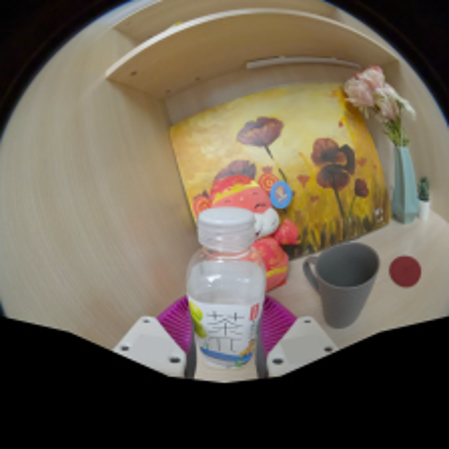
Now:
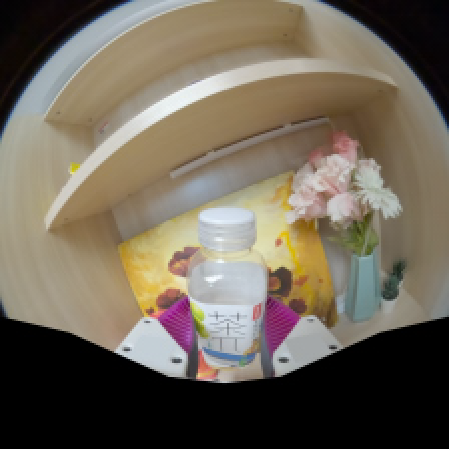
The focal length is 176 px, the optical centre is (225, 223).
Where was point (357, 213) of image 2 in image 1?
[391, 112]
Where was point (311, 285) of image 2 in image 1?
[369, 169]
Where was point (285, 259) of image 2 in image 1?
[348, 139]
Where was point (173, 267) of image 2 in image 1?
[243, 137]
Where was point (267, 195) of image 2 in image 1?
[327, 92]
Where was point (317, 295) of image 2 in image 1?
[375, 181]
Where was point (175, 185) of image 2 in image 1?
[243, 77]
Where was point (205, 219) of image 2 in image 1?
moved
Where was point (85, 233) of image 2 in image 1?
[141, 101]
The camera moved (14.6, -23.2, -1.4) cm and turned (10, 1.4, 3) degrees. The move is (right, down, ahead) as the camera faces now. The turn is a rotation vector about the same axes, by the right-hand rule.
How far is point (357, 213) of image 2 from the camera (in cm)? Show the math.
Match in image 1: (391, 112)
Lens distortion: too large to triangulate
Depth ≈ 23.3 cm
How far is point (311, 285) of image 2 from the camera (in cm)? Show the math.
Match in image 1: (369, 169)
Lens distortion: too large to triangulate
Depth ≈ 33.7 cm
